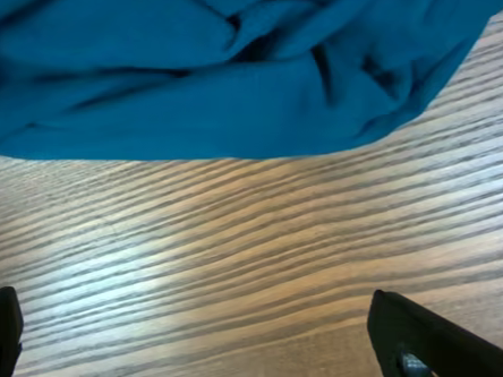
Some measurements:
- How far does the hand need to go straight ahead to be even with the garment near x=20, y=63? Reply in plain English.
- I'd say 4.4 in.
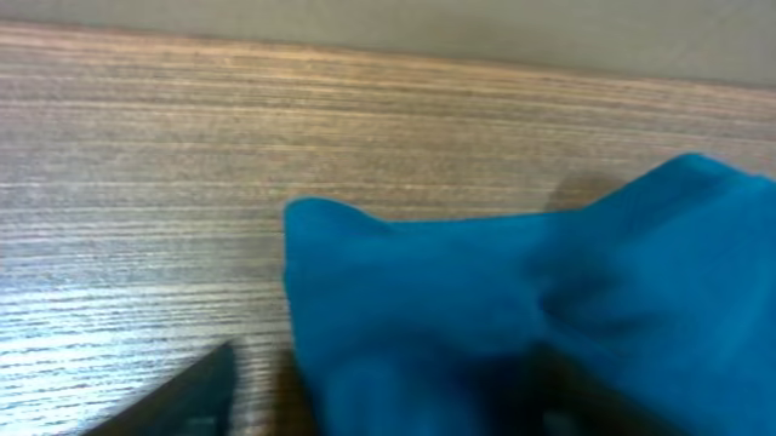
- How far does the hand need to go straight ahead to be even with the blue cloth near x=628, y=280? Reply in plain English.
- I'd say 0.9 in.
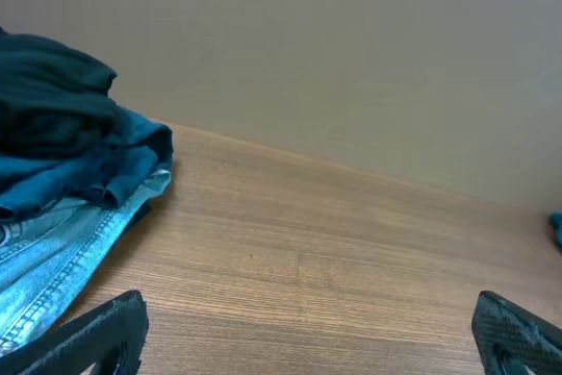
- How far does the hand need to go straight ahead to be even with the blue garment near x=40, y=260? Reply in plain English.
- I'd say 5.0 in.
